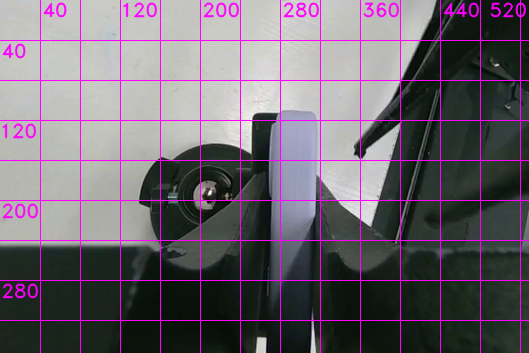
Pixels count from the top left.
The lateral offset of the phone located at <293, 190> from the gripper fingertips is 3mm right.
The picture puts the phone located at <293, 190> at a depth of 105mm.
